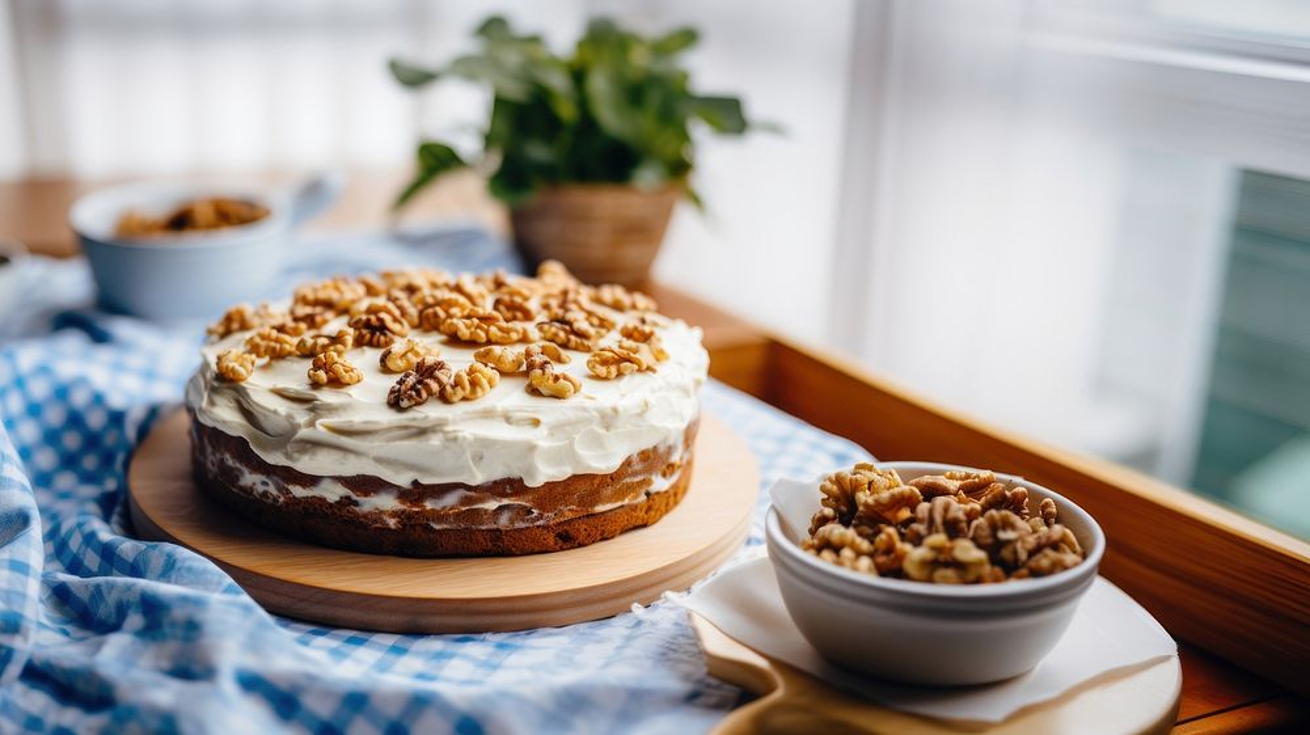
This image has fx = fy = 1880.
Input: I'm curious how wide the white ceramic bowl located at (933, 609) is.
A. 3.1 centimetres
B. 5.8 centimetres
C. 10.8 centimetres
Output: C.
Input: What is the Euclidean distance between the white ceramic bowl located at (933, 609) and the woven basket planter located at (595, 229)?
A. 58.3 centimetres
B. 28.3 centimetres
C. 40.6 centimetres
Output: A.
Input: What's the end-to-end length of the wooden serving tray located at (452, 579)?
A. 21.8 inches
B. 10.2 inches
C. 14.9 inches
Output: B.
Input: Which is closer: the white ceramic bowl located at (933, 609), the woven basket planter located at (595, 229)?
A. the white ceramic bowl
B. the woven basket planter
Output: A.
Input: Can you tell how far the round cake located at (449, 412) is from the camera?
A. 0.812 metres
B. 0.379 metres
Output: A.
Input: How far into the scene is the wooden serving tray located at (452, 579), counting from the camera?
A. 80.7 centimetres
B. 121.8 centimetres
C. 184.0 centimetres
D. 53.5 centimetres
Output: A.
